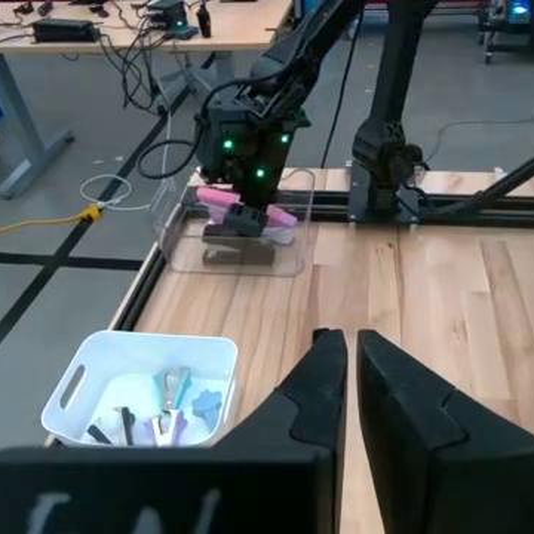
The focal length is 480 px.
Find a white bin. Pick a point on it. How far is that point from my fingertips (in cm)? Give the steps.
Where the fingertips would meet: pixel (353, 355), depth: about 11.0 cm
White bin: pixel (74, 393), depth: about 56.9 cm
Ahead = object depth - fingertip depth = 56.9 - 11.0 = 45.9 cm
Right of the fingertips: about -28.9 cm
Down from the fingertips: about 12.6 cm
Distance = sqrt(ahead^2 + right^2 + down^2) = sqrt(45.9^2 + (-28.9)^2 + 12.6^2) = 55.7 cm
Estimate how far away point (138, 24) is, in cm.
213.2
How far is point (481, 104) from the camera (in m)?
3.164
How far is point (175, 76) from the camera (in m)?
3.601
